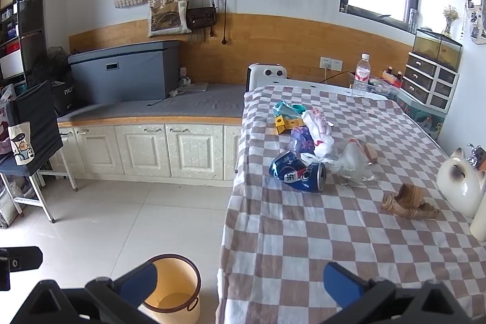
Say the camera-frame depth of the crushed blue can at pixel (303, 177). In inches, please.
17.8 in.
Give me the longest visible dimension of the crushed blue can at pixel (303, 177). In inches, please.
4.2 in.
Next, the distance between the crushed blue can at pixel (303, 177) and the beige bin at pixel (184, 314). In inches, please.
26.1 in.
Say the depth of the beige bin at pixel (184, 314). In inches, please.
32.8 in.
